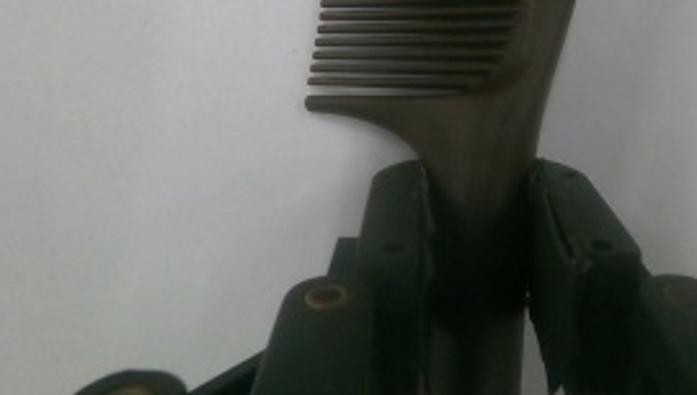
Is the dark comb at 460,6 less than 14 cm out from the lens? yes
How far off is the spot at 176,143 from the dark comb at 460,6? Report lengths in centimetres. The segment joining the dark comb at 460,6 and the spot at 176,143 has a length of 6.3 cm.
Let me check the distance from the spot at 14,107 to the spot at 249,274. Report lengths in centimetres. The vector from the spot at 14,107 to the spot at 249,274 has a length of 5.7 cm.
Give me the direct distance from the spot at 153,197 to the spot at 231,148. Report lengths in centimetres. The spot at 231,148 lies at a distance from the spot at 153,197 of about 1.8 cm.
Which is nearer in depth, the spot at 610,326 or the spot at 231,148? In this photo, of the spot at 610,326 and the spot at 231,148, the one closer to the camera is the spot at 610,326.
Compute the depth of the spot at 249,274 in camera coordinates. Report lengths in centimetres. From the viewpoint of this photo, the spot at 249,274 is 11.6 cm away.
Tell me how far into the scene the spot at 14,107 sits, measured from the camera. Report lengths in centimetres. The z-distance from the camera to the spot at 14,107 is 11.9 cm.
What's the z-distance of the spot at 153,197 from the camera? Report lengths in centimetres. In this image, the depth of the spot at 153,197 is roughly 11.7 cm.
